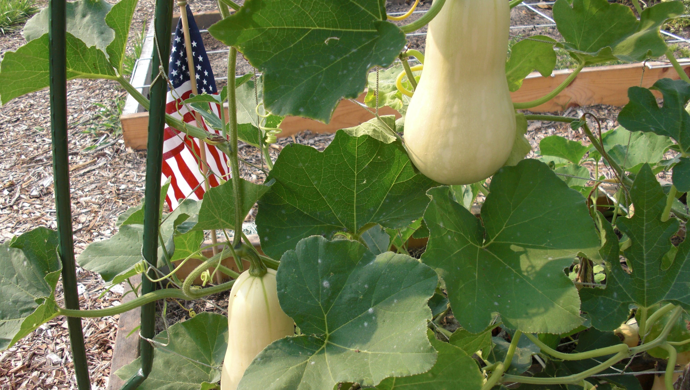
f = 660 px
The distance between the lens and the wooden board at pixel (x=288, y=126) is 71 inches.
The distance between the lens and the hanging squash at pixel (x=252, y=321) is 25 inches.
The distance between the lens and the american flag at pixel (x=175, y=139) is 48 inches.
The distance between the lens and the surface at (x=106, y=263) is 29 inches.
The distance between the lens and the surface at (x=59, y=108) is 20 inches.
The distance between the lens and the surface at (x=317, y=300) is 23 inches.
